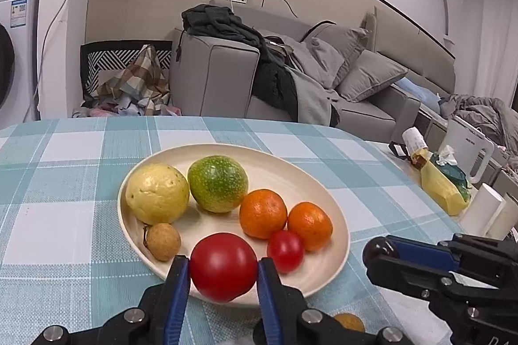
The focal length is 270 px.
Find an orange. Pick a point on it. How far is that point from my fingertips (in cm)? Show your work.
Where the fingertips would meet: at (222, 265), depth ≈ 13.1 cm
Orange: at (263, 210), depth ≈ 25.9 cm
Forward = object depth − fingertip depth = 25.9 − 13.1 = 12.8 cm
Right of the fingertips ≈ 3.9 cm
Down from the fingertips ≈ -1.9 cm
Straight-line distance = √(forward² + right² + down²) = √(12.8² + 3.9² + (-1.9)²) = 13.5 cm
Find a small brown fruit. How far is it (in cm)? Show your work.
Location: (163, 240)
Opposite edges: (151, 252), (174, 228)
Apparent size = √((174 − 151)² + (252 − 228)²) = 33 px
True size ≈ 2.9 cm
Depth = focal length × true size ÷ apparent size = 270 × 2.9 ÷ 33 = 23.7 cm
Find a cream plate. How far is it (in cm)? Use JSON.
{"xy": [266, 170], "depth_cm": 37.0}
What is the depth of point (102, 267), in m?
0.221
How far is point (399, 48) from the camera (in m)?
2.119
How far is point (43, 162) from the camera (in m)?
0.325
